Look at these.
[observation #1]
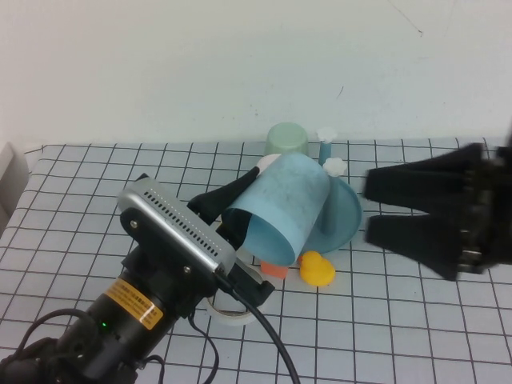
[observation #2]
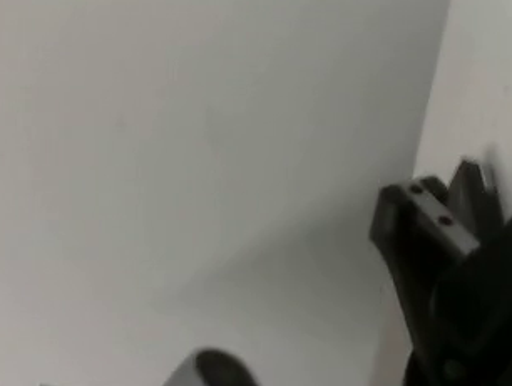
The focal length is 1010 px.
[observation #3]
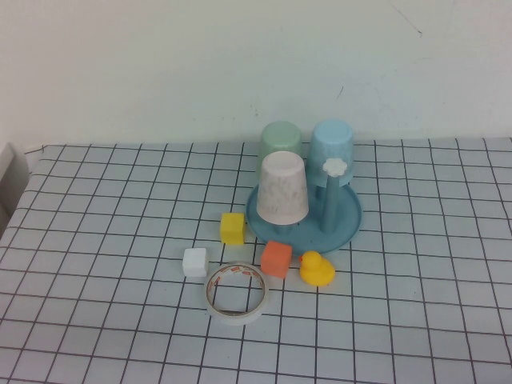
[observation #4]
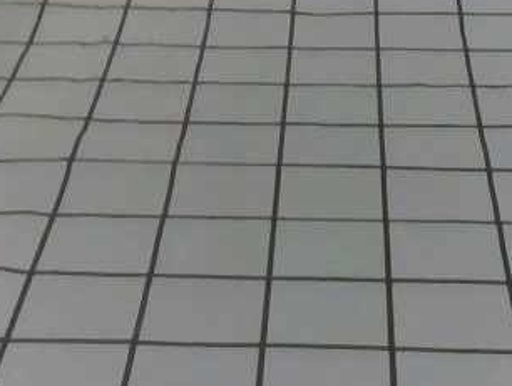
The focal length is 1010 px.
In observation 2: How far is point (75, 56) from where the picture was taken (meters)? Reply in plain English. About 1.36 meters.
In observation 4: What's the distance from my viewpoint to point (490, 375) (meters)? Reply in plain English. Around 0.31 meters.
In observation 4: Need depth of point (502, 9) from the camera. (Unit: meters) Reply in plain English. Roughly 0.51 meters.
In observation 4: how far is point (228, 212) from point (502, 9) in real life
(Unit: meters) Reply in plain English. roughly 0.21 meters
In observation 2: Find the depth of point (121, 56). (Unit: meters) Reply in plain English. Estimated at 1.37 meters.
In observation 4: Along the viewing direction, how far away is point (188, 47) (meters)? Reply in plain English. The depth is 0.48 meters.
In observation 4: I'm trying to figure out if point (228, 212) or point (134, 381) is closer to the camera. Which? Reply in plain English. I'd say point (134, 381).
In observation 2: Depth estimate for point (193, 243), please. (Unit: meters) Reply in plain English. It's 1.42 meters away.
